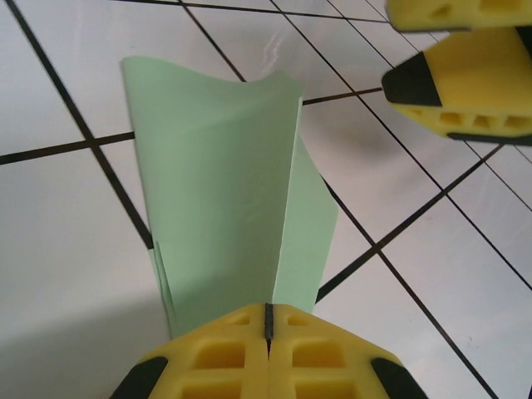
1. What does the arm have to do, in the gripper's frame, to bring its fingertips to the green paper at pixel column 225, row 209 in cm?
Left 1.8 cm, up 0.7 cm, forward 5.6 cm
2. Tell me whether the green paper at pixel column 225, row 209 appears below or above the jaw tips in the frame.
Above
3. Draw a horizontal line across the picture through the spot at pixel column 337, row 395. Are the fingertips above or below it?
Above
